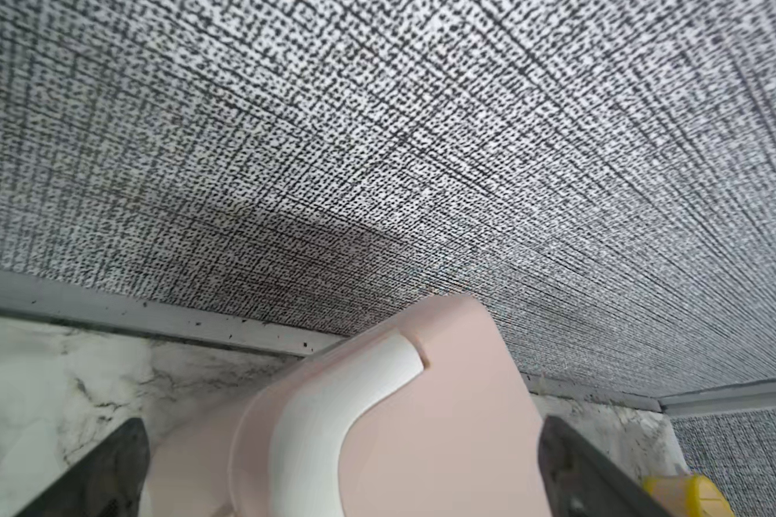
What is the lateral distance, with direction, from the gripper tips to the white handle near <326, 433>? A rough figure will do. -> 3 millimeters left.
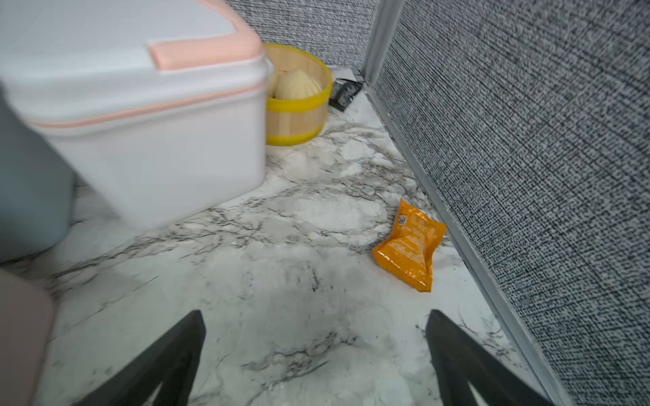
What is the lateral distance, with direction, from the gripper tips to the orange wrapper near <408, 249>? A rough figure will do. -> 100 millimeters right.
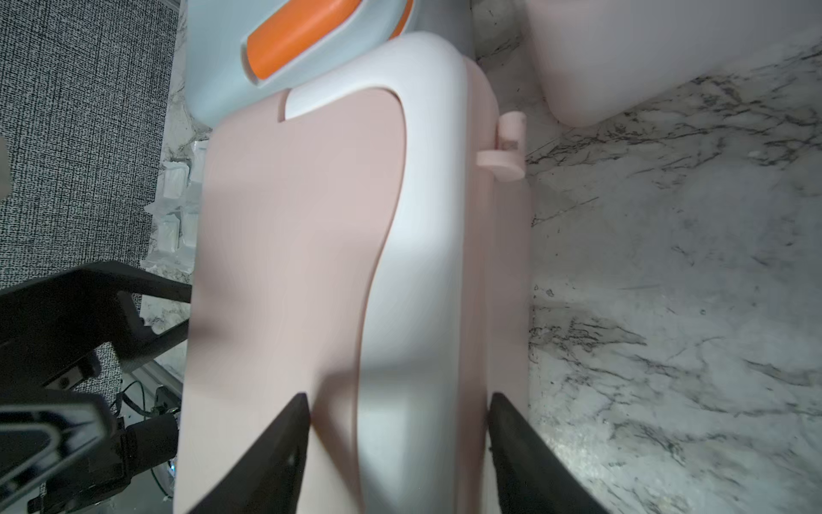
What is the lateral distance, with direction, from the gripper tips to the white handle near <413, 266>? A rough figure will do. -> 3 millimeters right.
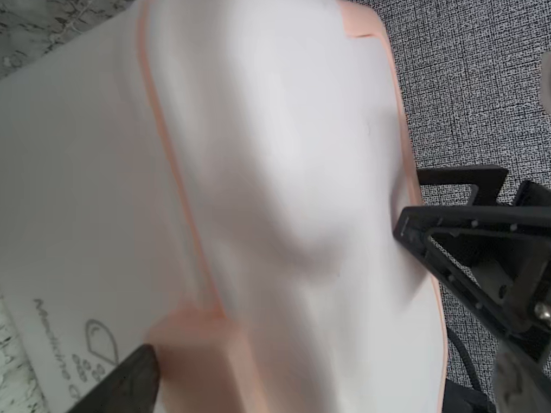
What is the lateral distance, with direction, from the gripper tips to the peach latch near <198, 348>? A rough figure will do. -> 30 millimeters left.
